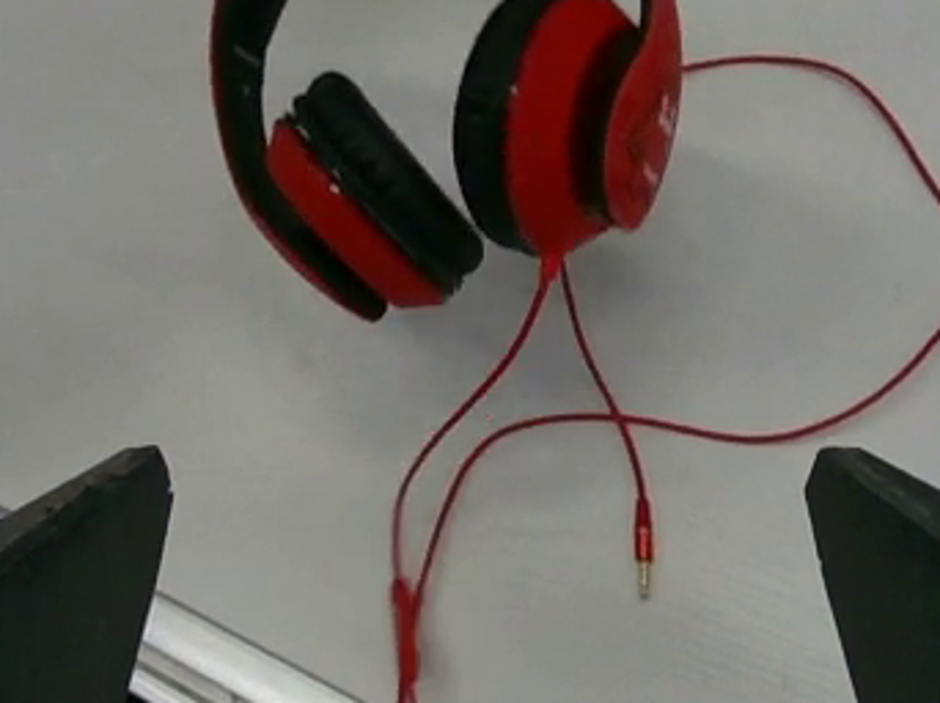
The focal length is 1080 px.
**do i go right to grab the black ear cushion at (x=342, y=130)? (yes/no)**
No

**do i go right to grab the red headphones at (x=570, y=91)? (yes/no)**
Yes

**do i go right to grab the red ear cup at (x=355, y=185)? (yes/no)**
No

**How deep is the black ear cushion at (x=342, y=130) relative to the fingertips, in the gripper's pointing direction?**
About 17.9 cm along the axis.

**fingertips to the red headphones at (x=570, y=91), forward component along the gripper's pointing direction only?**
About 17.9 cm along the axis.

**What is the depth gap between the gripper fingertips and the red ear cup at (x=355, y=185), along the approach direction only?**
Estimated 16.2 cm.

